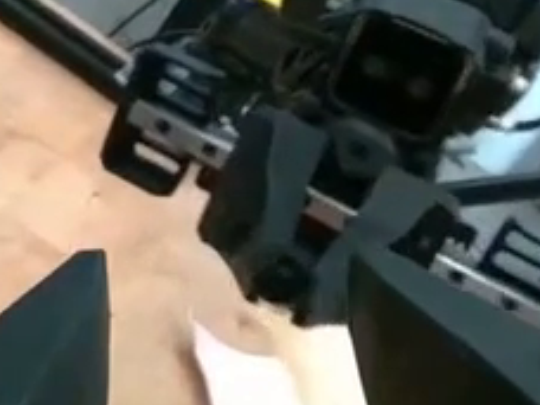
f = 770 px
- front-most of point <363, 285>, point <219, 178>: Point <363, 285>.
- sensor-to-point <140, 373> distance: 391 mm.
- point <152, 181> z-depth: 309 mm.
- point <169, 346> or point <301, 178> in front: Point <301, 178>.
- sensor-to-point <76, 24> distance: 748 mm.
